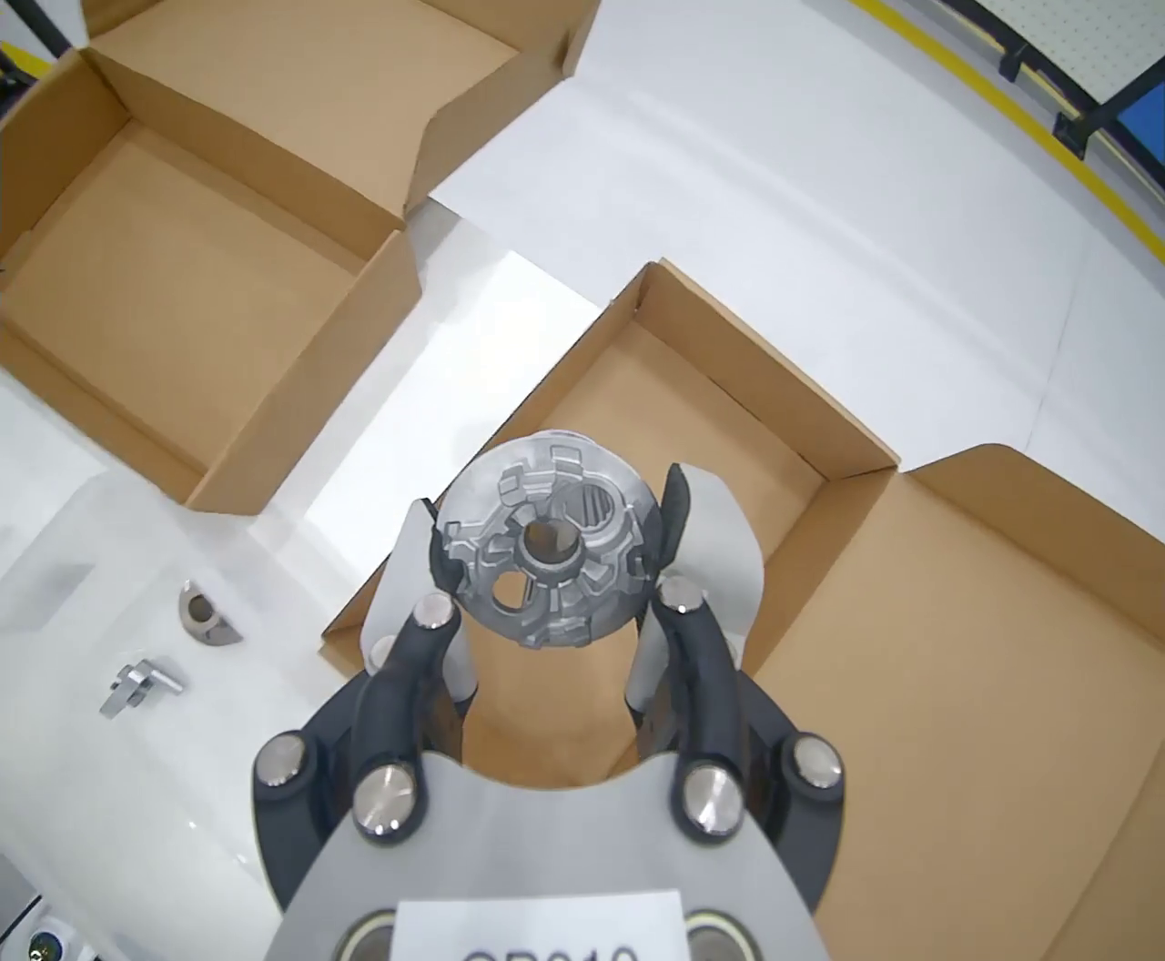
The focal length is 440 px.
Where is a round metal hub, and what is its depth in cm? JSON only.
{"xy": [548, 509], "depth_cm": 10.6}
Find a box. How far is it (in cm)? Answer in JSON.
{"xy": [965, 622], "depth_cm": 25.2}
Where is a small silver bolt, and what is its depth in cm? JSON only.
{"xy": [280, 759], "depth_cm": 6.7}
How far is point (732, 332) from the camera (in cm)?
28.9
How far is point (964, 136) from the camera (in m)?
1.11
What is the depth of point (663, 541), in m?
0.10
